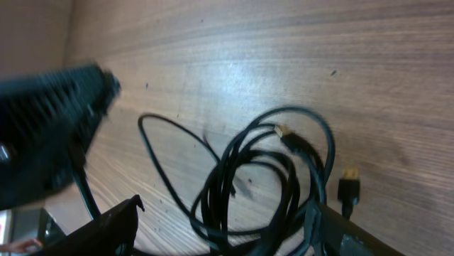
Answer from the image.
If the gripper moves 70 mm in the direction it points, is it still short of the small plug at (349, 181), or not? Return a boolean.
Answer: True
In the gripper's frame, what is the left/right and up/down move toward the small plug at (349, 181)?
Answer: Go 130 mm to the right and 80 mm down.
